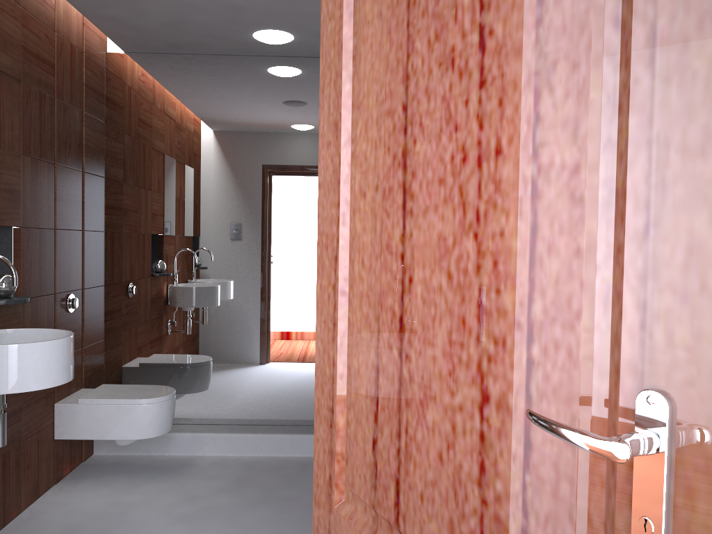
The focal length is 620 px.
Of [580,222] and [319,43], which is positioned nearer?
[580,222]

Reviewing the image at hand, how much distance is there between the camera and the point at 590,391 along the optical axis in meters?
0.50

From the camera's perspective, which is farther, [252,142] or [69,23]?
[252,142]

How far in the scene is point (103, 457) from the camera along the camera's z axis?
11.4 ft

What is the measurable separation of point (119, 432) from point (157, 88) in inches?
76.5

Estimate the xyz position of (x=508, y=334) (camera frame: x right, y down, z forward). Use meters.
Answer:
(0.14, 0.06, 0.58)

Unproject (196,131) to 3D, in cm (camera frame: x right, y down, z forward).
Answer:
(-94, -79, 362)

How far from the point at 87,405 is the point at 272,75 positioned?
6.80 feet

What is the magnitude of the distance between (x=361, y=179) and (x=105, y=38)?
3.32 meters

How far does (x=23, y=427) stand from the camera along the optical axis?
2754 mm

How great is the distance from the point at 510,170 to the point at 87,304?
3.27 metres

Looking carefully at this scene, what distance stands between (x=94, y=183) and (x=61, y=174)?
1.31ft

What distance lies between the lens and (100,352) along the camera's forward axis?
141 inches

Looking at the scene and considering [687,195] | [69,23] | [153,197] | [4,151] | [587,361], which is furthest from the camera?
[153,197]

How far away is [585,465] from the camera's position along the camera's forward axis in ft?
1.65

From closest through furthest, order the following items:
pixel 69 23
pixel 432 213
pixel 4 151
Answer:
pixel 432 213 < pixel 4 151 < pixel 69 23

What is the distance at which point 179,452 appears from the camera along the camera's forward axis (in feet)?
11.6

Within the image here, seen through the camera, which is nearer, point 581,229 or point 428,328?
point 581,229

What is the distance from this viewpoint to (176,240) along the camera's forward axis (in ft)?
12.0

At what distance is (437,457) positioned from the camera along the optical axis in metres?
0.69

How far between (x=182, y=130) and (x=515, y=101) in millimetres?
3327

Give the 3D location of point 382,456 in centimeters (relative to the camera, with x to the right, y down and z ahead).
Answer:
(3, 25, 80)

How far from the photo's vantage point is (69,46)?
3136 mm
